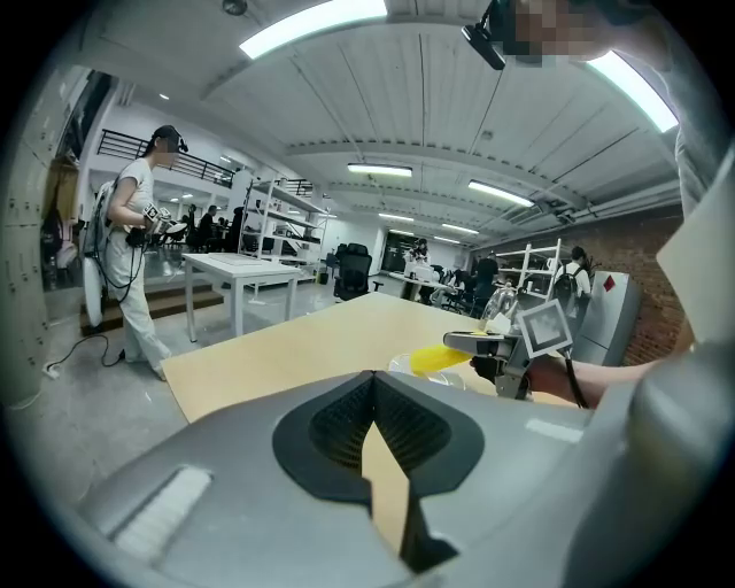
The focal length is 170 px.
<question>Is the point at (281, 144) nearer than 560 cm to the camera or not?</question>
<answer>yes</answer>
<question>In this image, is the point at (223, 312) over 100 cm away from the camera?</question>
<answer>yes</answer>
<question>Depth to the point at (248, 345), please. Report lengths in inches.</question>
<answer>about 11.3 in</answer>
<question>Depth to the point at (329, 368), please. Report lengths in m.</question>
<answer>about 0.294 m</answer>
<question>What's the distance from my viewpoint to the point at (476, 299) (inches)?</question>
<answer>about 120.8 in</answer>
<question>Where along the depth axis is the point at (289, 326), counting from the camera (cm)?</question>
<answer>about 40.2 cm</answer>
